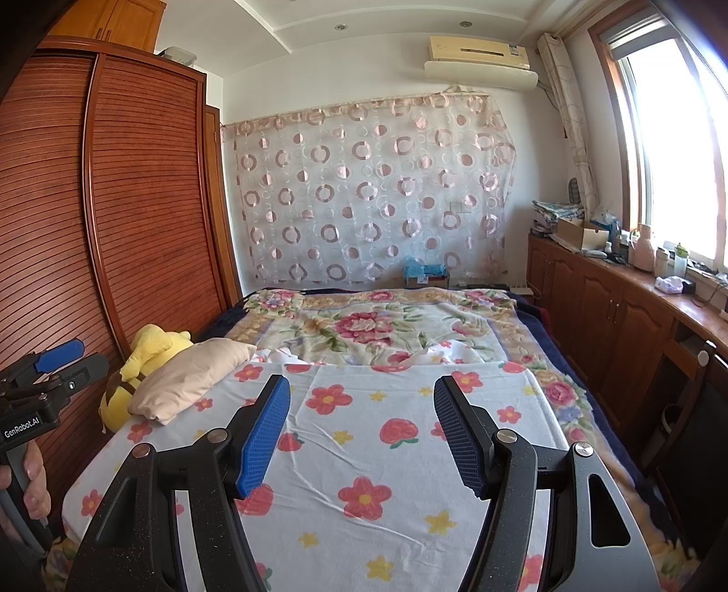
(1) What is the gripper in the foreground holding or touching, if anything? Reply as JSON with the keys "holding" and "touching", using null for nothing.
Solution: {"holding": null, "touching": null}
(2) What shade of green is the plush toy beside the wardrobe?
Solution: It's not green; it's mostly yellow.
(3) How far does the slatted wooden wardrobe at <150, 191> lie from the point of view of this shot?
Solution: The depth is 80.7 centimetres.
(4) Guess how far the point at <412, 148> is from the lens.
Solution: The point at <412, 148> sits about 175.2 centimetres away.
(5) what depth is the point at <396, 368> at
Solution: I'd say 46.0 centimetres.
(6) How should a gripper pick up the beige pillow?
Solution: Open wide, then pinch a corner or edge gently.
